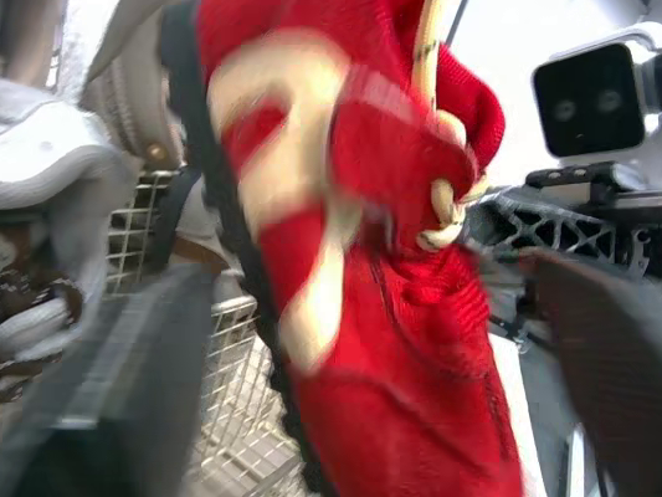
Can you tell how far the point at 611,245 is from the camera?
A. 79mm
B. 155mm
B
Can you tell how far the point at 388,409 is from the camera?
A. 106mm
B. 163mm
A
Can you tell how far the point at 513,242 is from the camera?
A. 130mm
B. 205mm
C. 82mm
A
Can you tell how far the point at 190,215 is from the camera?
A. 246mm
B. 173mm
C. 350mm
A
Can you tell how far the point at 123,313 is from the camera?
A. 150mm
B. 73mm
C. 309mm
B
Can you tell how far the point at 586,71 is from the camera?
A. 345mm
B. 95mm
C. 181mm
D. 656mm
C
